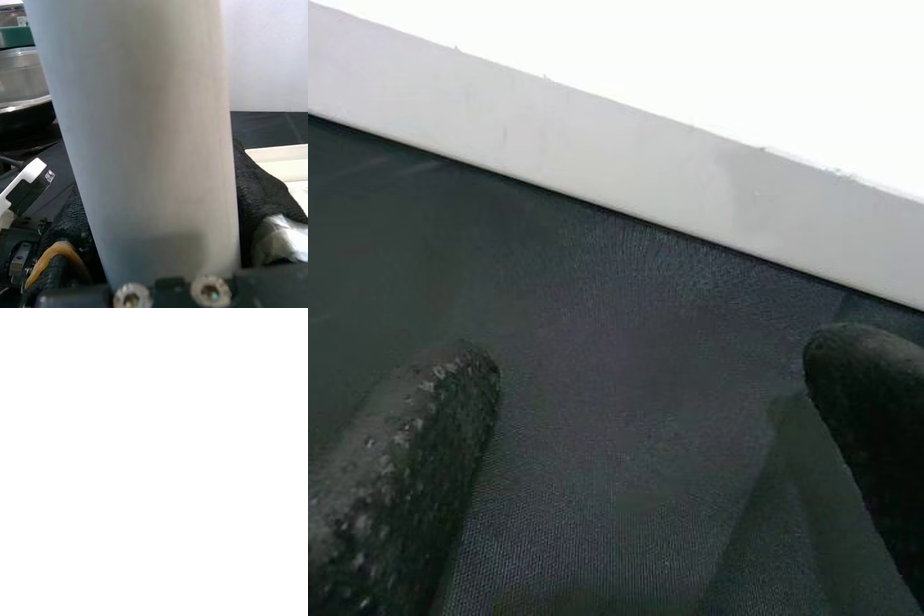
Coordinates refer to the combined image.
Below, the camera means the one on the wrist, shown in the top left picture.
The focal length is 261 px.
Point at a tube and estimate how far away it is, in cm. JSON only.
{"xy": [137, 141], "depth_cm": 5.6}
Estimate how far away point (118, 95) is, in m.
0.054
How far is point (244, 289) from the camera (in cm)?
5.3
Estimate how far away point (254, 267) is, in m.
0.064
